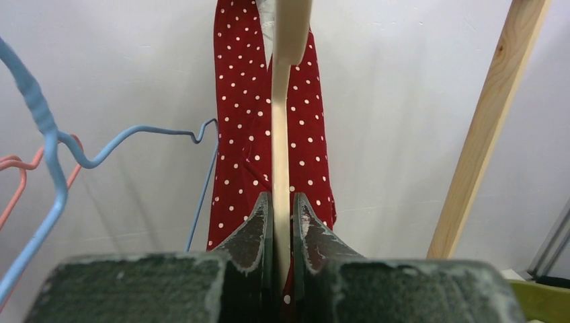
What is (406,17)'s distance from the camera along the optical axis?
1.273 feet

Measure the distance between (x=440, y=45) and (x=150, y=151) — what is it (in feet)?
1.403

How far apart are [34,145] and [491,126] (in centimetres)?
48.4

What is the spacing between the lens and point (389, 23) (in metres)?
0.386

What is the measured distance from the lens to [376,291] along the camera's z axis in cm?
3.1

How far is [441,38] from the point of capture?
411 mm

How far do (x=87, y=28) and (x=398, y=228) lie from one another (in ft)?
1.836

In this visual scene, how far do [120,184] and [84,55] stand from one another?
16.1 cm

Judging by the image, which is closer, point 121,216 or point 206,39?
point 206,39

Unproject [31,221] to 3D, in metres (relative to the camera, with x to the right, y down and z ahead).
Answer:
(-0.333, 0.075, 0.370)

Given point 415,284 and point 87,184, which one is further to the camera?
point 87,184

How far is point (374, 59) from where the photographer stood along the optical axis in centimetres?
40.0

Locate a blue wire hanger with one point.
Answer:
(50,141)

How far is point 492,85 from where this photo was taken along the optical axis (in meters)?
0.246

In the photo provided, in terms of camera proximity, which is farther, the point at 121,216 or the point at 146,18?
the point at 121,216

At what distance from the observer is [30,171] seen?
1.133 ft

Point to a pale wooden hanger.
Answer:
(281, 134)

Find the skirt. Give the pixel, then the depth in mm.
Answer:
[238,134], 206 mm

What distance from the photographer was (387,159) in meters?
0.477

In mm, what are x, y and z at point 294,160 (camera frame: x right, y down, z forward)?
(3, -1, 186)
